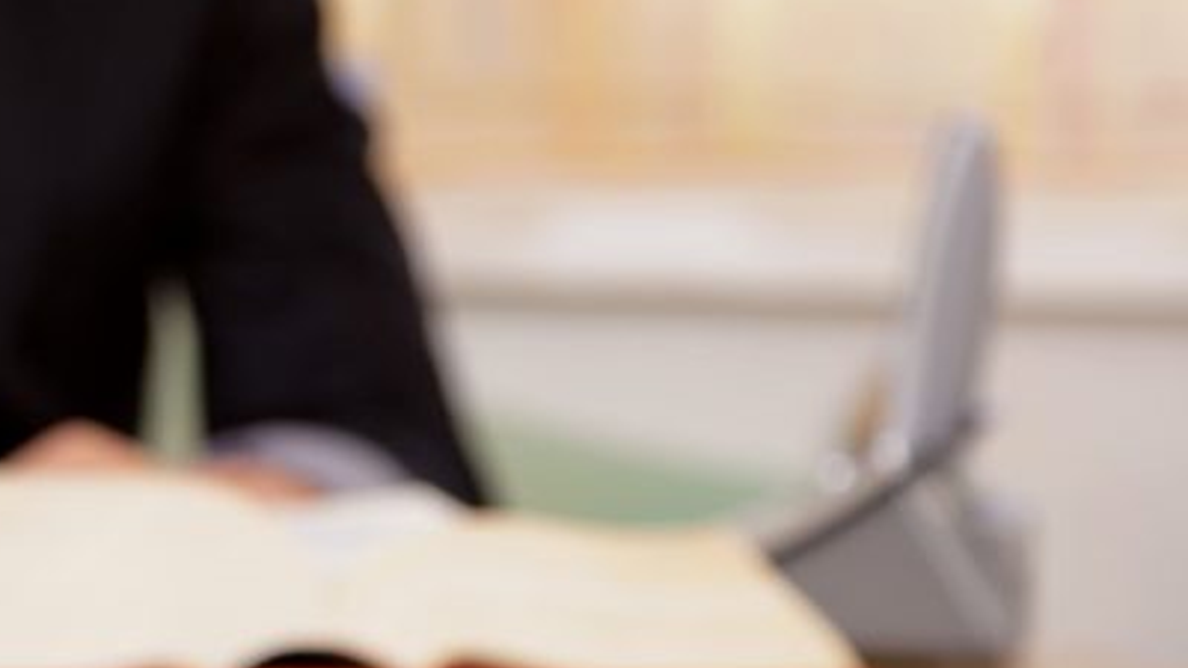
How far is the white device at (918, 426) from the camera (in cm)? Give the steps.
Edge pixels: (945, 124), (986, 667)
True span ~ 13.9 cm
Span in the image = sqrt((986 - 945)**2 + (667 - 124)**2) = 545 px
Focal length ~ 9360 px
Depth = focal length * true span / span in the image = 9360 * 13.9 / 545 = 238.7 cm
